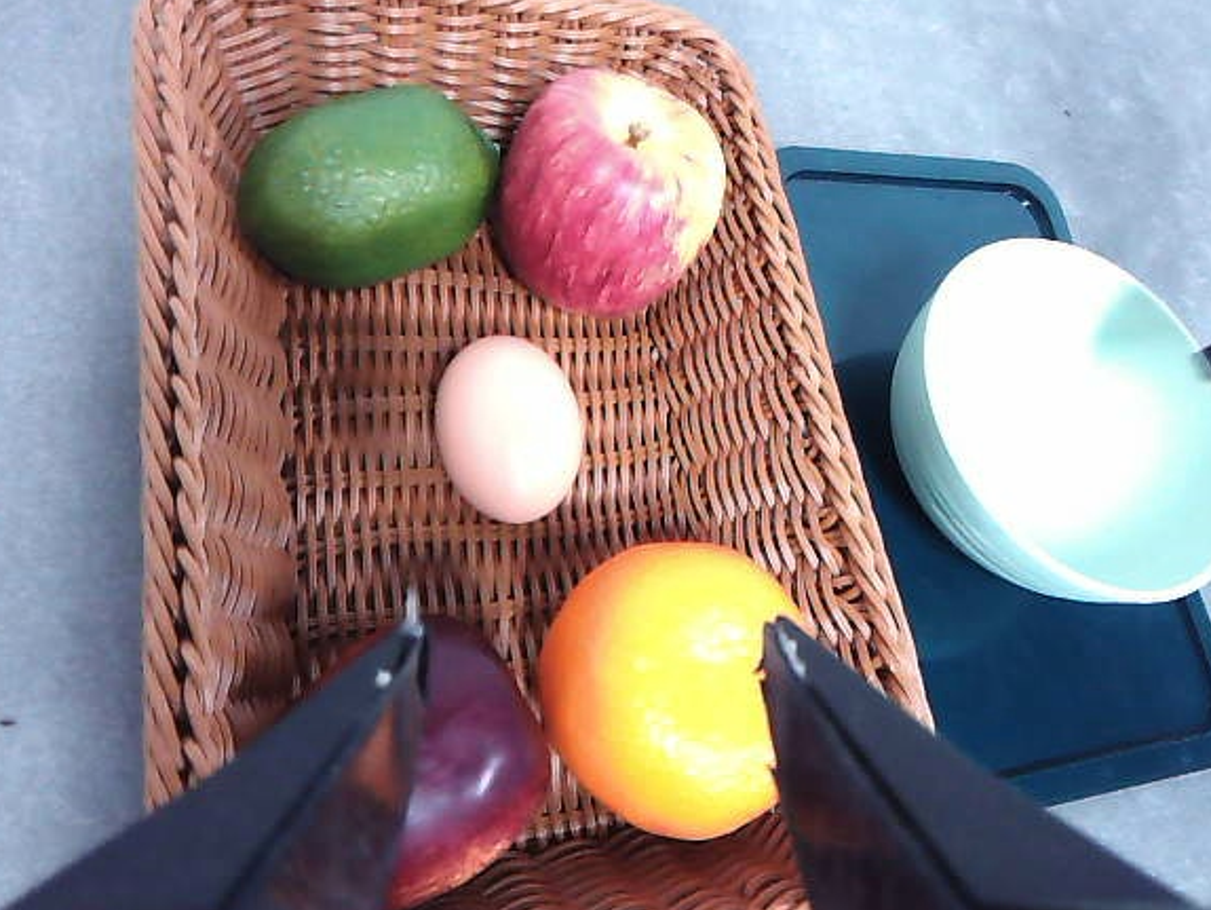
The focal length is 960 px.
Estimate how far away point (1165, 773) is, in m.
0.362
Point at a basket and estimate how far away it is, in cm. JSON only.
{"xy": [216, 444], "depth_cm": 23.9}
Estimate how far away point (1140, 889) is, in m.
0.071
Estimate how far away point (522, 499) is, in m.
0.274
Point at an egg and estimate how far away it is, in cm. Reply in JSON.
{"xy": [509, 427], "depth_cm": 27.7}
